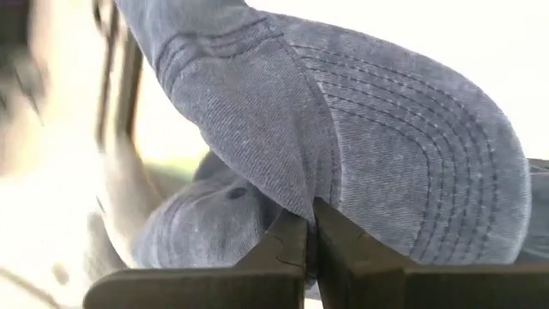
Of the spot at (487, 60) and the spot at (442, 257), the more distant from the viewpoint is the spot at (487, 60).
The spot at (364, 114) has a depth from the camera of 4.8 in.
Comparing the spot at (460, 15) and the spot at (411, 180), the smaller distance from the camera belongs to the spot at (411, 180).
The distance from the camera to the spot at (140, 143) is 16.3 in.
The camera sees the spot at (462, 136) at a depth of 4.7 in.
